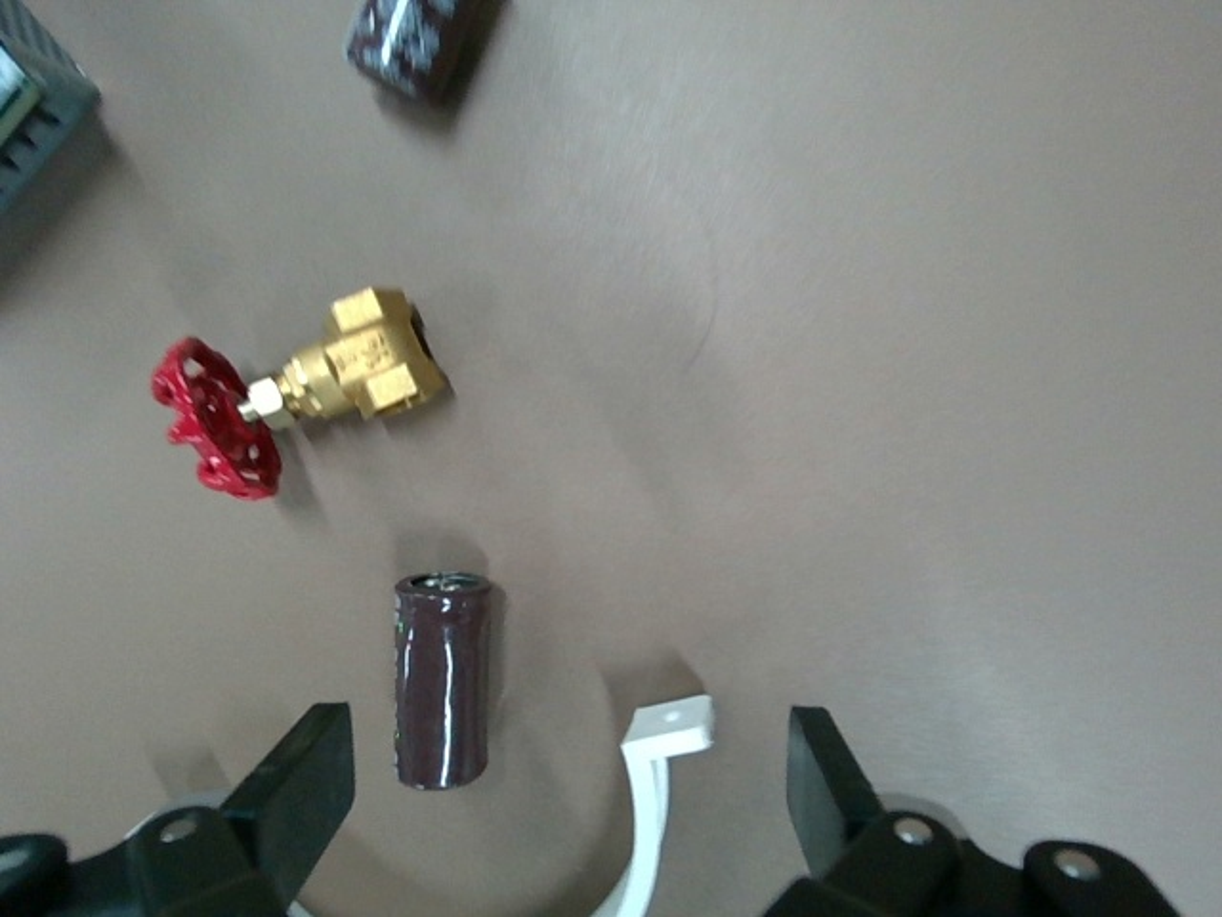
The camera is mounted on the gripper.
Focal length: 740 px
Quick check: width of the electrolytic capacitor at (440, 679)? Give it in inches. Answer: 1
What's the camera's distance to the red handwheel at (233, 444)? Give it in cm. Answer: 22
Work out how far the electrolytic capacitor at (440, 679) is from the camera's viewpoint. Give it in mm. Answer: 224
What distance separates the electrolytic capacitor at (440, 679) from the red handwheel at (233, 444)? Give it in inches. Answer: 4
